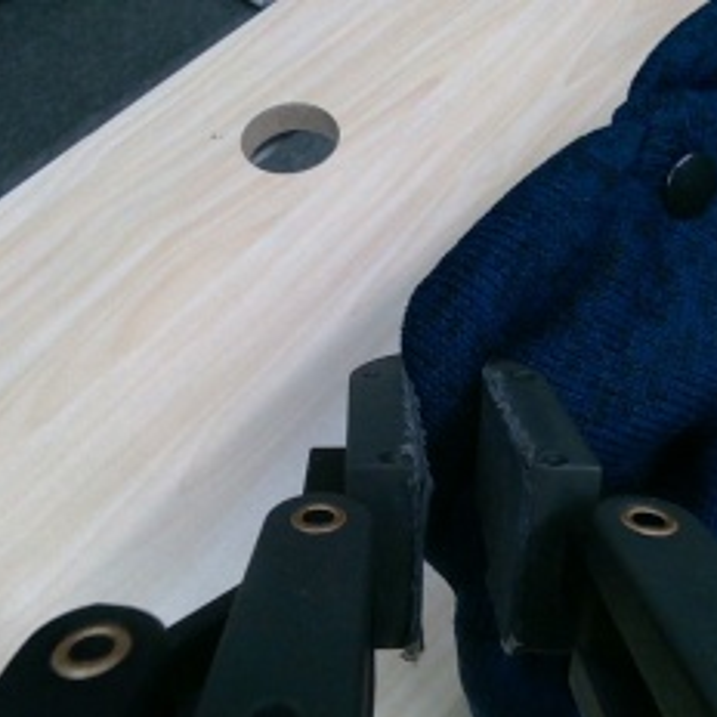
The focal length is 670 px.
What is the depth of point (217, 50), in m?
0.374
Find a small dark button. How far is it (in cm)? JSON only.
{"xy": [693, 174], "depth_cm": 10.2}
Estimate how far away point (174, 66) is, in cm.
142.1
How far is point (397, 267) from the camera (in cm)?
29.9
